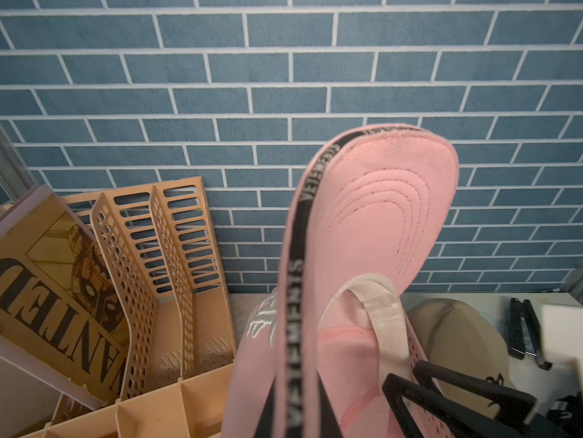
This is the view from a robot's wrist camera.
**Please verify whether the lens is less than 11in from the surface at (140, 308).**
no

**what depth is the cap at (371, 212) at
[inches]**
about 4in

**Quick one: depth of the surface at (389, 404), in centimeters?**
about 18cm

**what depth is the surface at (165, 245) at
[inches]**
about 17in

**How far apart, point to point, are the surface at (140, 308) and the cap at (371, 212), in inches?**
about 20in

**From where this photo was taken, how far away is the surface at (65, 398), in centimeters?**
about 34cm

